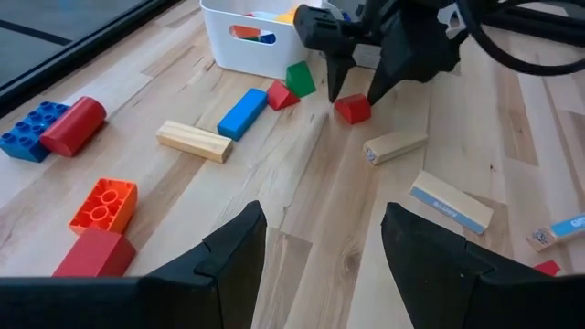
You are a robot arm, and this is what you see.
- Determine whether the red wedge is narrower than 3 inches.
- yes
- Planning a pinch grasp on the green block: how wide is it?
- roughly 1.4 inches
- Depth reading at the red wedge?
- roughly 14.2 inches
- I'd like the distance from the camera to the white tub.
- roughly 14.9 inches
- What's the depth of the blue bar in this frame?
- roughly 13.3 inches
